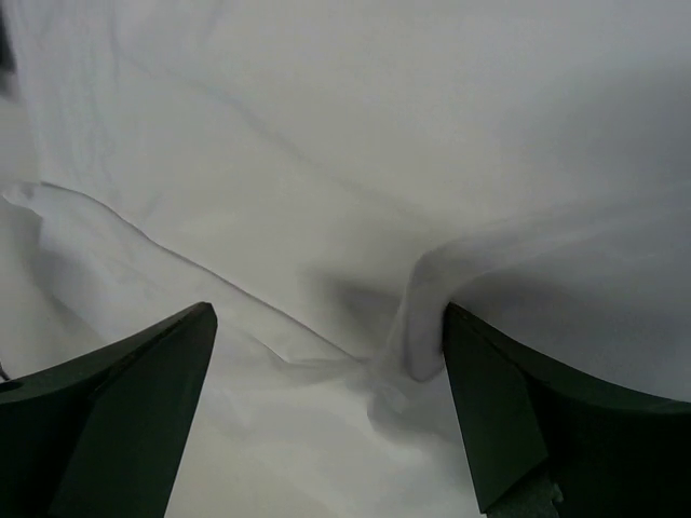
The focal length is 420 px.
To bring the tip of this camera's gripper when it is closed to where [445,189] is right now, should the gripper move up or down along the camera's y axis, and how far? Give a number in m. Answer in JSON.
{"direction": "up", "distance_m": 0.044}

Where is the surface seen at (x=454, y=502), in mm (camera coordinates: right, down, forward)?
(49, 108, 190)

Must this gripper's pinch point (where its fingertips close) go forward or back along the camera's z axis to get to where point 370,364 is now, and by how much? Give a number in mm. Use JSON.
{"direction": "forward", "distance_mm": 46}

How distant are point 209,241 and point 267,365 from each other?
78mm

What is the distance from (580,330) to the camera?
0.451ft

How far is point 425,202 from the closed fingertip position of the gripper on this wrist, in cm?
5.4

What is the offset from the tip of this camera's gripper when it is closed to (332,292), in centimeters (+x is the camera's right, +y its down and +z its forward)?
(0.0, -0.4, 4.7)

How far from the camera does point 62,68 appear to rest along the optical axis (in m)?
0.29

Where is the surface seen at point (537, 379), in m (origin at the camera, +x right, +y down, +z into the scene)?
(0.037, 0.022, 0.082)

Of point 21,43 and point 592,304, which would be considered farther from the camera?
point 21,43

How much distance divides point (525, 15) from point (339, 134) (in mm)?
76

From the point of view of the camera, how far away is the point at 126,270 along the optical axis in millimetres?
312

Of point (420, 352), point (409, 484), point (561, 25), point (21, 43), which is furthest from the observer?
point (21, 43)

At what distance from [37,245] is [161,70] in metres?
0.29

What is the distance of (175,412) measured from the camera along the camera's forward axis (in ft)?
0.38

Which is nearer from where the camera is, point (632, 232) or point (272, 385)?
point (632, 232)

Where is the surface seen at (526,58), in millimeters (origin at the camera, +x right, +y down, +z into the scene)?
(54, -62, 125)

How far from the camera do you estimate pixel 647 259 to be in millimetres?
121

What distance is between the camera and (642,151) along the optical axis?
4.52 inches

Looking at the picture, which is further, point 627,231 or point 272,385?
point 272,385

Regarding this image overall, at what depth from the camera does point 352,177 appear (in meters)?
0.17

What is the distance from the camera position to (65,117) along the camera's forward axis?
304 mm

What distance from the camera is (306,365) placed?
8.73 inches

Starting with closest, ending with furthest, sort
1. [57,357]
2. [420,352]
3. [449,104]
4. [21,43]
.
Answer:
[449,104], [420,352], [21,43], [57,357]

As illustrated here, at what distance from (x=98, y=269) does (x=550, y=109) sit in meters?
0.34

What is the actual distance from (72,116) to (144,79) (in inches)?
3.96

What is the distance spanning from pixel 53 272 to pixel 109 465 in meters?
0.40
